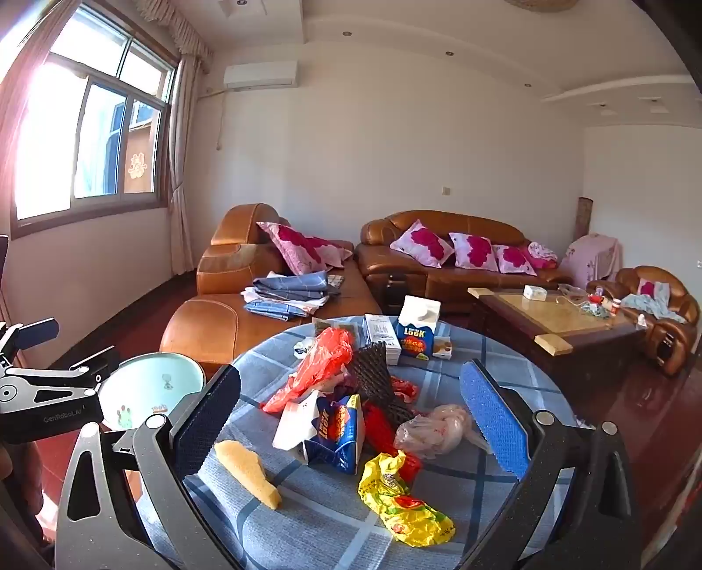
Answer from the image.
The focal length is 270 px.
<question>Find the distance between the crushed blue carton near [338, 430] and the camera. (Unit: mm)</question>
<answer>It's 253 millimeters away.</answer>
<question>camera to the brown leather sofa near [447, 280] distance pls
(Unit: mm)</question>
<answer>Looks like 1974 millimeters.</answer>
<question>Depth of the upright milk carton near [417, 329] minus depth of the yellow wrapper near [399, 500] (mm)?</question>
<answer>Looks like 298 millimeters.</answer>
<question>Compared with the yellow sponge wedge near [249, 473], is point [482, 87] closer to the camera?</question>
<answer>no</answer>
